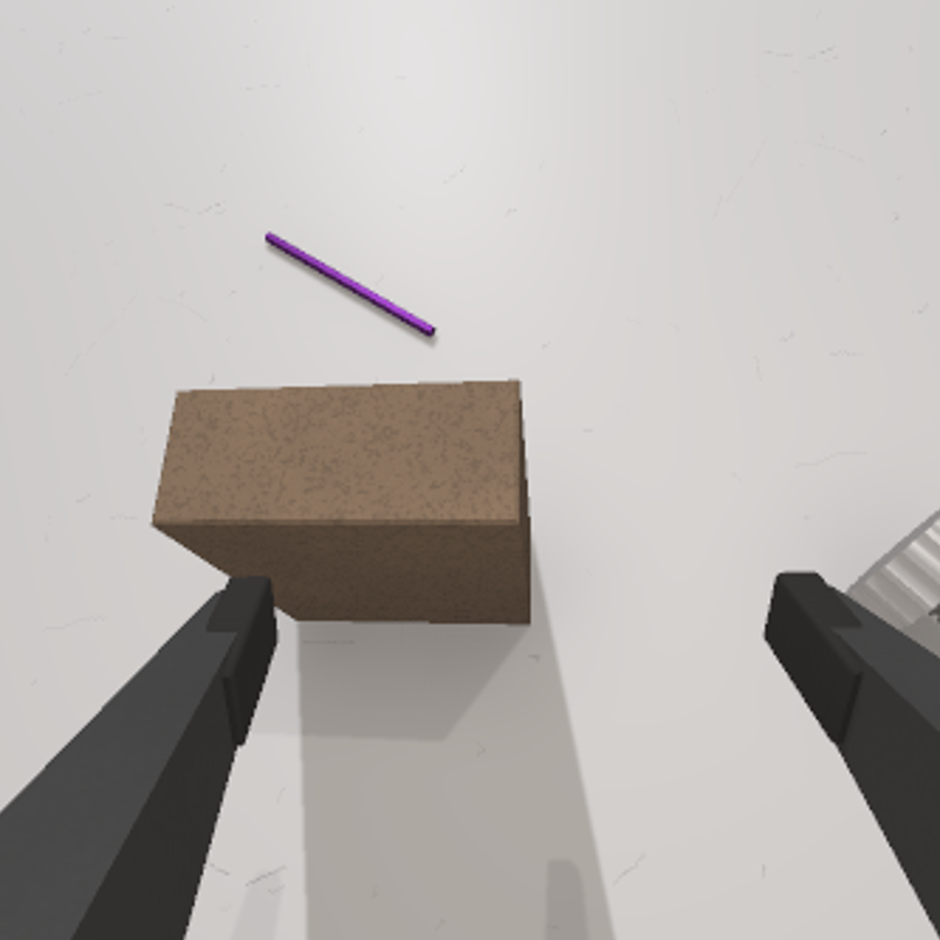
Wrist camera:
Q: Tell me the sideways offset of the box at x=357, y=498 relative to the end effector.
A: 0.026 meters to the left
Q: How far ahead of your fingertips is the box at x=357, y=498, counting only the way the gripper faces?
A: 0.042 meters
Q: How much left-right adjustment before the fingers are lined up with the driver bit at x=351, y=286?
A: 0.043 meters to the left
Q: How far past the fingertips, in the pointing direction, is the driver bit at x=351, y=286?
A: 0.190 meters
